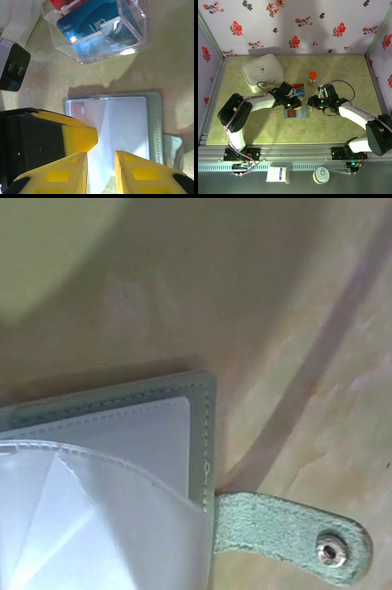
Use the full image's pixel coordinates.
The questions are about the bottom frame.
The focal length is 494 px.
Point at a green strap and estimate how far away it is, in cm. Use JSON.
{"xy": [276, 534], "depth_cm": 15.7}
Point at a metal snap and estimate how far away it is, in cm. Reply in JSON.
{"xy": [328, 553], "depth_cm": 14.9}
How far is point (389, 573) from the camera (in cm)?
30.8
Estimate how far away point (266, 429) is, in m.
0.167
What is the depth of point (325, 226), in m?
0.157
